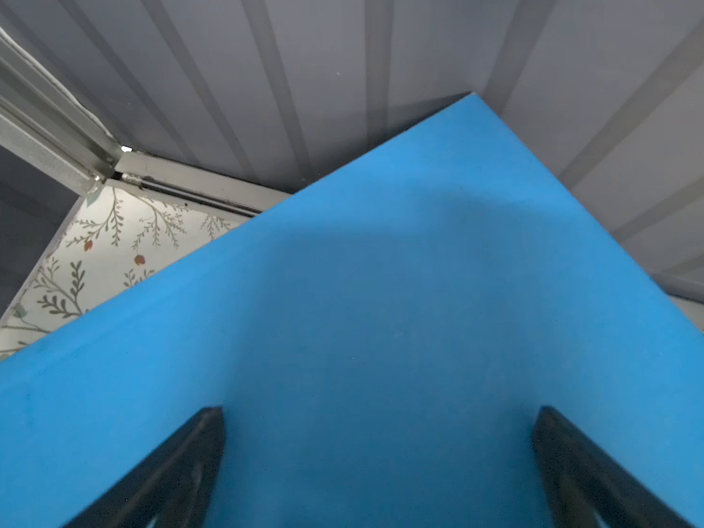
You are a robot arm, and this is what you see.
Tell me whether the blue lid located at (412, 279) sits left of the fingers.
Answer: nope
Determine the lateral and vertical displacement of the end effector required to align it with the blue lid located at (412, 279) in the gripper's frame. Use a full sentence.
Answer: Move the gripper 14 mm to the right and 23 mm up.
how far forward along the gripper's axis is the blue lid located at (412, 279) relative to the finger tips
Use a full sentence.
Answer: The along-axis distance from the fingertips to the blue lid located at (412, 279) works out to 38 mm.
